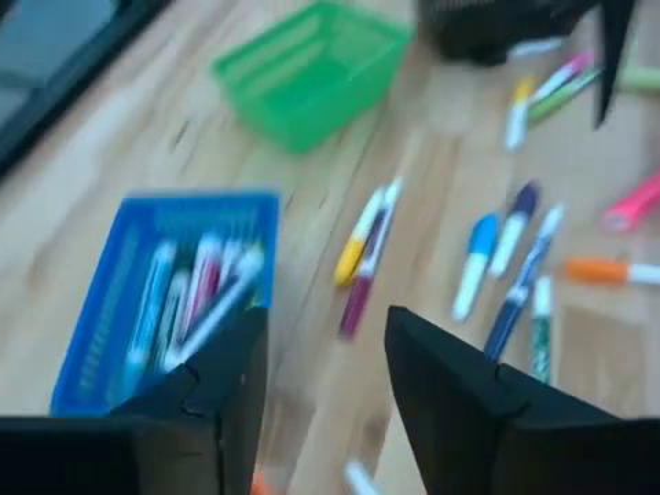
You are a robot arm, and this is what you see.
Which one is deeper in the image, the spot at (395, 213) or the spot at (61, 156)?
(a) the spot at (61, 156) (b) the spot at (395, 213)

a

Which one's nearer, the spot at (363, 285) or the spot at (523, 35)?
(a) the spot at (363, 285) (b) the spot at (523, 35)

a

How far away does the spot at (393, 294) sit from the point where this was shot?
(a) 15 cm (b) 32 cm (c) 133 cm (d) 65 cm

b

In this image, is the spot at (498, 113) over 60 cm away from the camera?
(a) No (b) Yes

a

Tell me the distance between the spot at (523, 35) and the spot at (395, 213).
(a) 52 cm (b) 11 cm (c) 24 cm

c

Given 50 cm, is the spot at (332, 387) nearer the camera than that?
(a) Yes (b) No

a

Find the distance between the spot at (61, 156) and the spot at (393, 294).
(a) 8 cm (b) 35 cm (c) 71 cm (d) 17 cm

b

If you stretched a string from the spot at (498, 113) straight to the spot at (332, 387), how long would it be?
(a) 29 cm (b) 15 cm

a

